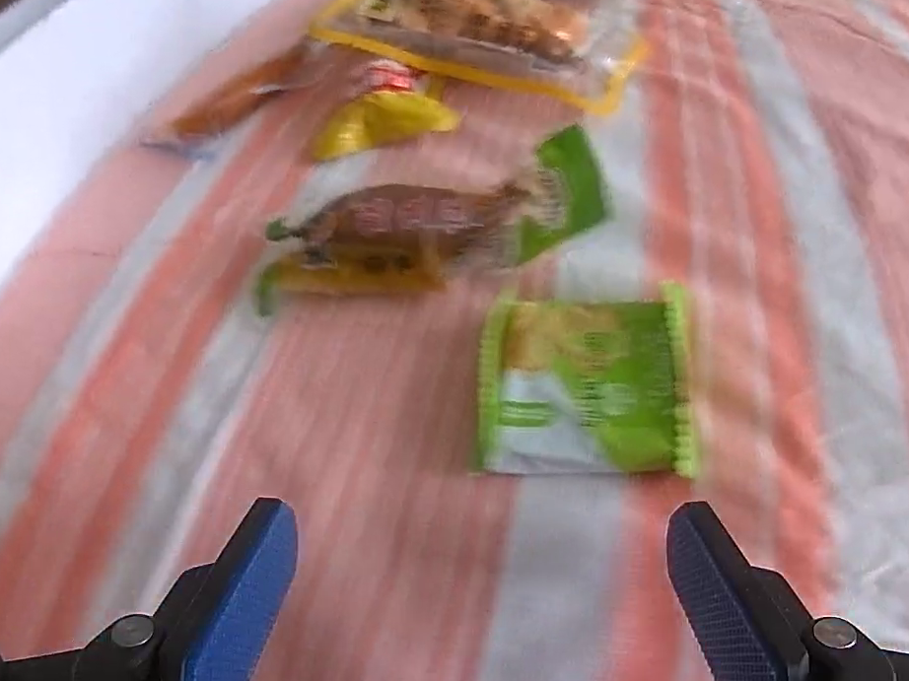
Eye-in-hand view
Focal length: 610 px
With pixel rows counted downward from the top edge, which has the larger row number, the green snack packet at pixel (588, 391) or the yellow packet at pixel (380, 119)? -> the green snack packet
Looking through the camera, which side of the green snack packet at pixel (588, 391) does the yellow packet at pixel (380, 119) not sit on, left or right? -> right
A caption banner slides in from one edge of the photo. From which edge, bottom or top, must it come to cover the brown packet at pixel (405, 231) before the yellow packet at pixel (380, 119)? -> bottom
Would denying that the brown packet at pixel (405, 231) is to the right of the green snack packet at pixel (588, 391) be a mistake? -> no
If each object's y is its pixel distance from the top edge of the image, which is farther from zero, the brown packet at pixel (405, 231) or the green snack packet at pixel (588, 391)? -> the green snack packet
